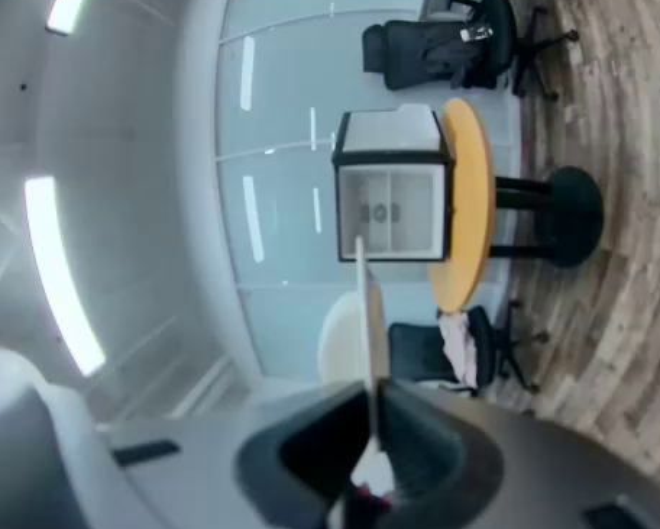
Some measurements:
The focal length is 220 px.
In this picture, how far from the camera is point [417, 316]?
~1.53 m
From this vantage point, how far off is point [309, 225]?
~1.55 m
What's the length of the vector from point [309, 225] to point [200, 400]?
~1.91 m
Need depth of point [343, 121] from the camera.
~0.89 m
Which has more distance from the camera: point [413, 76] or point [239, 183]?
Point [239, 183]
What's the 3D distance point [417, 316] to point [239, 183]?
~1.68 m
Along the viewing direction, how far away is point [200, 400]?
~1.77 m
